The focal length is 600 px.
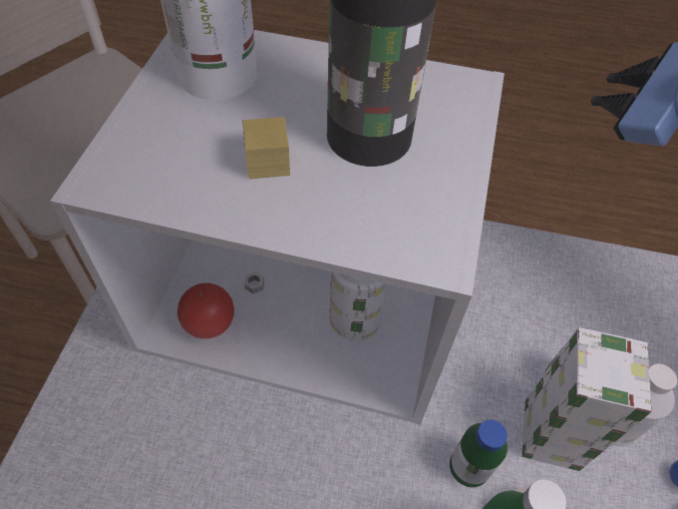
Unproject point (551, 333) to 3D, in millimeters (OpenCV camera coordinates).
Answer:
(296, 111, 848)

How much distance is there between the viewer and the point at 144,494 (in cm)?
70.4

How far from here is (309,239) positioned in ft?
1.787

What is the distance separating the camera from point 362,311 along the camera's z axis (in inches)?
29.53

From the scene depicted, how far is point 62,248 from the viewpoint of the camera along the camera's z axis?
1.174 m

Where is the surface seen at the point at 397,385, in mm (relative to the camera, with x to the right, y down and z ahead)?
(75, 169, 782)

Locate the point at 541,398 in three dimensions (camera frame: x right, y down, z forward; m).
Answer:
(0.237, 0.168, 0.711)

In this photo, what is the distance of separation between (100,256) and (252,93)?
9.55 inches

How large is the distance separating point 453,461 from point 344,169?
1.223 ft

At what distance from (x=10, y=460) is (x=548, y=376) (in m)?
0.647

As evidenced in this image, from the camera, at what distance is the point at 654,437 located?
0.766 metres

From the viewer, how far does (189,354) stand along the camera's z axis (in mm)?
797

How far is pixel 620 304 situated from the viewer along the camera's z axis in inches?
34.61

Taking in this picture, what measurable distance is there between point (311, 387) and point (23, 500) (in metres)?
0.360

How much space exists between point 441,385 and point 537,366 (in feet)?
0.447

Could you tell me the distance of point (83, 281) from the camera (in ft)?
4.184

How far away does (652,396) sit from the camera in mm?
672

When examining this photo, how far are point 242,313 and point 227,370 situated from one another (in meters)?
0.086
